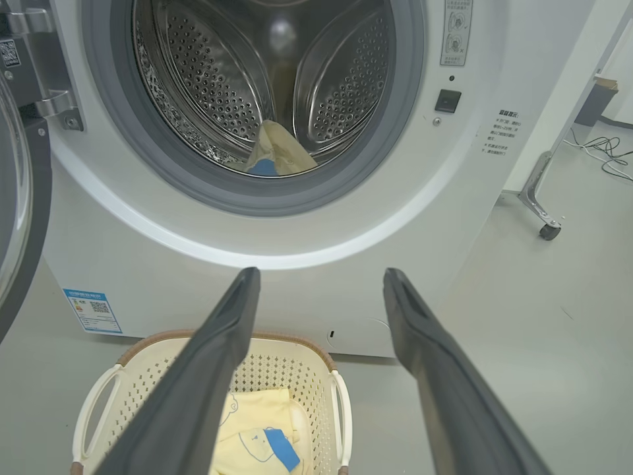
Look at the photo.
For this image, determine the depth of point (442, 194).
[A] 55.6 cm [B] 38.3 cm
[B] 38.3 cm
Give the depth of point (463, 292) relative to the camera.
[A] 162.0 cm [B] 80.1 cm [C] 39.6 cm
[B] 80.1 cm
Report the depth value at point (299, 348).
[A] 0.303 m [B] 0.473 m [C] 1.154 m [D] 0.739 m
[B] 0.473 m
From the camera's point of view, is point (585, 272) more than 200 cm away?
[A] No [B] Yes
[A] No
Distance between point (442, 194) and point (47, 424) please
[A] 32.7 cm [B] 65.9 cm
[B] 65.9 cm
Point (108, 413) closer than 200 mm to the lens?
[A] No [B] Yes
[A] No
